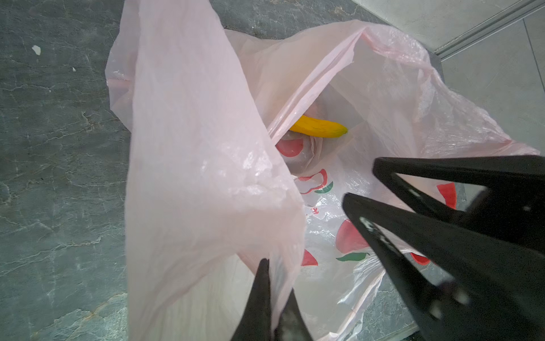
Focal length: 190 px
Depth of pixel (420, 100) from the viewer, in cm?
16.2
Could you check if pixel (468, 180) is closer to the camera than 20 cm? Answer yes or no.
yes
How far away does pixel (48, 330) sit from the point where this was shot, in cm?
17.7
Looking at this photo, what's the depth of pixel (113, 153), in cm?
22.1
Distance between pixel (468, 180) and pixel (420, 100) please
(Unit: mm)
79
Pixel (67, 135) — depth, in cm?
20.6
